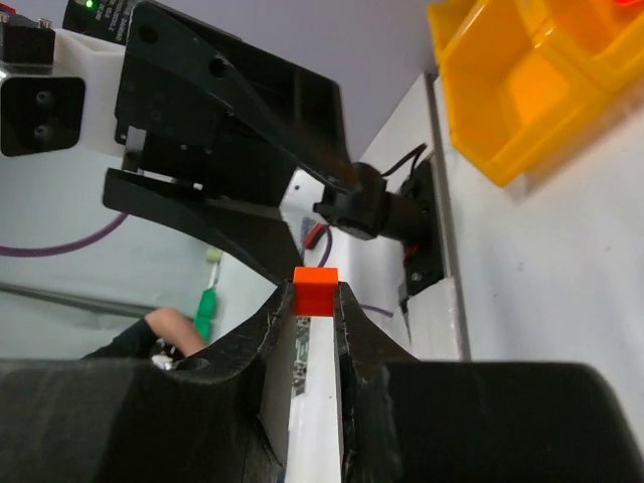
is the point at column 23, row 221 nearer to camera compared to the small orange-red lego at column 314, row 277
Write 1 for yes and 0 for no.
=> 0
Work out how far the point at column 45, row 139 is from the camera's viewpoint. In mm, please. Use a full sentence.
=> The distance from the camera to the point at column 45, row 139 is 193 millimetres.
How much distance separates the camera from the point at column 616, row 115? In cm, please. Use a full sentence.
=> The point at column 616, row 115 sits 31.8 centimetres from the camera.
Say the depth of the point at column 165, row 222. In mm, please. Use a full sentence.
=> The range from the camera to the point at column 165, row 222 is 213 millimetres.
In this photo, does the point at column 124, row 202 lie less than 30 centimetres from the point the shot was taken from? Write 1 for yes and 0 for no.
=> 1
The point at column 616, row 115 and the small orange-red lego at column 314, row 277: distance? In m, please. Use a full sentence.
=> Going straight from the point at column 616, row 115 to the small orange-red lego at column 314, row 277 covers 0.319 metres.
